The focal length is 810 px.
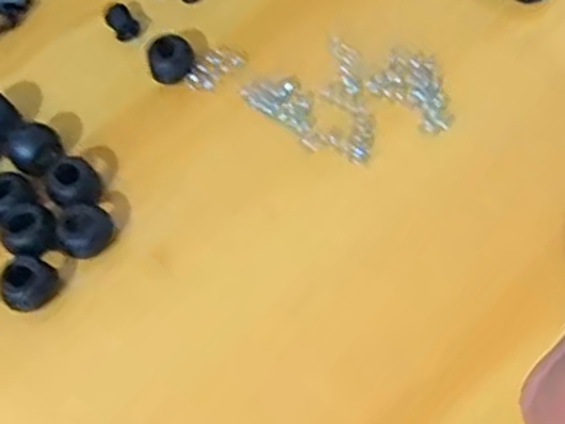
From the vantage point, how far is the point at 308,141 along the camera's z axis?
10.64 inches

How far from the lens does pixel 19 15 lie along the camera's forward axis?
0.31m

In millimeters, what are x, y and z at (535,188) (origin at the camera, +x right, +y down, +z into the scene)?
(81, -8, 252)

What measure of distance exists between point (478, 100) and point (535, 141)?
0.080 ft

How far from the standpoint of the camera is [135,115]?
287 millimetres

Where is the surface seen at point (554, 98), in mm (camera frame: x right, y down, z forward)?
(91, -38, 263)

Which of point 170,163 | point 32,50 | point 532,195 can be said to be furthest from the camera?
point 32,50

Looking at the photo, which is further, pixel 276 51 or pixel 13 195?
pixel 276 51

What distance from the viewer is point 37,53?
12.04 inches

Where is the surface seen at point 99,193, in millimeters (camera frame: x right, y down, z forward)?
(-61, -6, 274)

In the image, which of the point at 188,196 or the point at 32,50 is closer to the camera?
the point at 188,196

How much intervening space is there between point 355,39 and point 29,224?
0.416 feet

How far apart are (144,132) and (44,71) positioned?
4.9 centimetres

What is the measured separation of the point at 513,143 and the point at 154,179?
120 millimetres

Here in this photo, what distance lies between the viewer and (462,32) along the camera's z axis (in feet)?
0.93

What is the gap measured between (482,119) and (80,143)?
13.8cm

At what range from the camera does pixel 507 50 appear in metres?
0.28

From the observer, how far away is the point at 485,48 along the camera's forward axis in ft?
0.92

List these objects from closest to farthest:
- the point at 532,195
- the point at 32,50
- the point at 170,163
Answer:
the point at 532,195 → the point at 170,163 → the point at 32,50

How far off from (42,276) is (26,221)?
19mm

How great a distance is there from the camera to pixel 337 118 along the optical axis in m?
0.27

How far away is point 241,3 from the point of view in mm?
306

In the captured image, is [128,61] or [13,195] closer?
[13,195]
